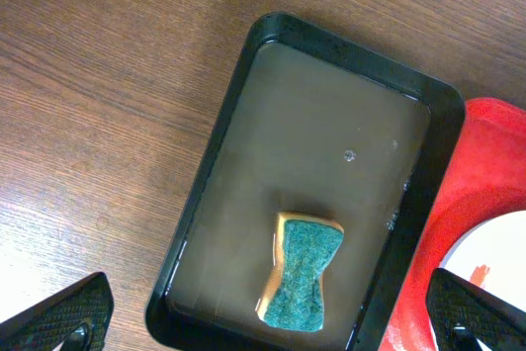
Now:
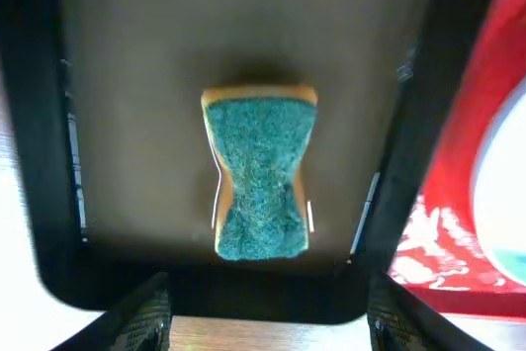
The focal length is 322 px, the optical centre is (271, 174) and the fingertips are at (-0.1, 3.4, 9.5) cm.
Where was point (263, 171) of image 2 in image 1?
[308, 266]
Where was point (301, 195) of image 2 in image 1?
[321, 290]
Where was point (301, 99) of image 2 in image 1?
[335, 228]
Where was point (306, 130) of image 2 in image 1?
[336, 246]
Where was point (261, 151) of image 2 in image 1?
[310, 253]
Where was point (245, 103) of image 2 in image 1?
[307, 223]
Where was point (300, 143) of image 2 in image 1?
[330, 253]
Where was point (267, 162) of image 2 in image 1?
[312, 260]
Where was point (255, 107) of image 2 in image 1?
[312, 227]
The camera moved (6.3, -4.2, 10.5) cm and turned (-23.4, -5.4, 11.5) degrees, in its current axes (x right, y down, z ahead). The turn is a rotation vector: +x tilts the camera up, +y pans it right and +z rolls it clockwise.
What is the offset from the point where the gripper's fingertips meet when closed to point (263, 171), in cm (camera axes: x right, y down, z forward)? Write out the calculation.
Same point in image 1: (308, 266)
Lens distortion: small
Corrected for the turn = (308, 266) rotated by (23.4, 5.4, -11.5) degrees = (342, 121)
Disparity in x = 342 - 263 = 79 px
Pixels from centre = 342 - 271 = 71 px
Depth = (focal length · move right - pixels from centre · move ahead) / disparity = (322 · 6.3 - 71 · 10.5) / 79 = (2028.6 - 745.5) / 79 = 1283.1 / 79 = 16.2 cm
Right of the camera = (x - centre x) · depth / focal length = (263 - 271) · 16.2 / 322 = -0.4 cm
Down from the camera = (y - centre y) · depth / focal length = (171 - 174) · 16.2 / 322 = -0.2 cm
Offset = (right, down, depth) - fingertips = (-0.4, -0.2, 16.2) - (-0.1, 3.4, 9.5) = (-0.3, -3.6, 6.7) cm
Would closing now pinch that exact spot? no
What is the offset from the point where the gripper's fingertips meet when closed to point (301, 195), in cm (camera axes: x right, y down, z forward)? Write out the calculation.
Same point in image 1: (321, 290)
Lens distortion: small
Corrected for the turn = (321, 290) rotated by (23.4, 5.4, -11.5) degrees = (358, 141)
Disparity in x = 358 - 301 = 57 px
Pixels from centre = 358 - 271 = 87 px
Depth = (focal length · move right - pixels from centre · move ahead) / disparity = (322 · 6.3 - 87 · 10.5) / 57 = (2028.6 - 913.5) / 57 = 1115.1 / 57 = 19.6 cm
Right of the camera = (x - centre x) · depth / focal length = (301 - 271) · 19.6 / 322 = 1.8 cm
Down from the camera = (y - centre y) · depth / focal length = (195 - 174) · 19.6 / 322 = 1.3 cm
Offset = (right, down, depth) - fingertips = (1.8, 1.3, 19.6) - (-0.1, 3.4, 9.5) = (1.9, -2.1, 10.1) cm
Would closing now pinch that exact spot? no
